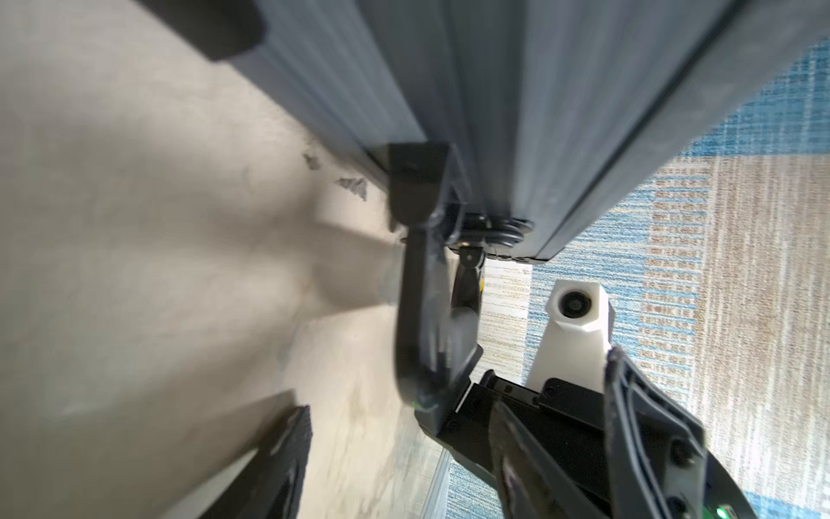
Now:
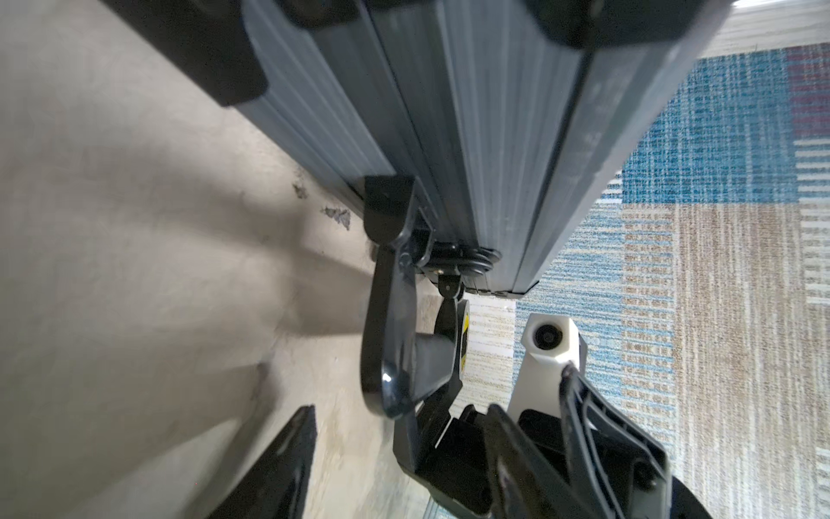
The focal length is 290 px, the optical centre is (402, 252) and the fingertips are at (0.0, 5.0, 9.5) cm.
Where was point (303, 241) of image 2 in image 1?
[317, 216]
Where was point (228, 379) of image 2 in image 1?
[246, 374]
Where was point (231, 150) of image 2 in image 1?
[228, 117]
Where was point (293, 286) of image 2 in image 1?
[310, 268]
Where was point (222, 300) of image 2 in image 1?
[233, 292]
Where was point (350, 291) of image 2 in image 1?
[370, 265]
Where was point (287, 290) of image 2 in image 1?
[304, 273]
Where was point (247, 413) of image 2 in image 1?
[268, 405]
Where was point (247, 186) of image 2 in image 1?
[250, 161]
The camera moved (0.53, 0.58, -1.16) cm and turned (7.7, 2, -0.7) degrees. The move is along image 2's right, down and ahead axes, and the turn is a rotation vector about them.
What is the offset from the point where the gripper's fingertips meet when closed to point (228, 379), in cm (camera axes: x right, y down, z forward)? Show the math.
In image 1: (246, 374)
Lens distortion: small
Corrected for the turn = (246, 374) rotated by (-7.7, -2, 0.7) degrees = (219, 424)
Disparity in y = 424 - 379 = 45 px
Pixels from centre = 424 - 252 = 172 px
Depth = (focal length × move down - pixels from centre × move ahead) / disparity = (290 × 0.58 - 172 × (-1.16)) / 45 = (168.2 - (-199.52)) / 45 = 367.72 / 45 = 8.2 cm
Right of the camera ≈ -4.9 cm
Down from the camera ≈ 3.4 cm
Offset = (right, down, depth) - fingertips = (-4.9, 3.4, 8.2) - (0.0, 5.0, 9.5) = (-4.9, -1.6, -1.3) cm
Between the fingers? no
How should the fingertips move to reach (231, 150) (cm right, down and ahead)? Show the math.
In image 1: (228, 117)
Lens distortion: small
Corrected for the turn = (228, 117) rotated by (-7.7, -2, 0.7) degrees = (225, 158)
Disparity in y = 158 - 150 = 8 px, too small to triangulate
Estimated depth ≈ 7.8 cm
Right of the camera = (x - centre x) × depth / focal length = (231 - 402) × 7.8 / 290 = -4.6 cm
Down from the camera = (y - centre y) × depth / focal length = (150 - 252) × 7.8 / 290 = -2.7 cm
Offset = (right, down, depth) - fingertips = (-4.6, -2.7, 7.8) - (0.0, 5.0, 9.5) = (-4.6, -7.7, -1.7) cm
Between the fingers? no
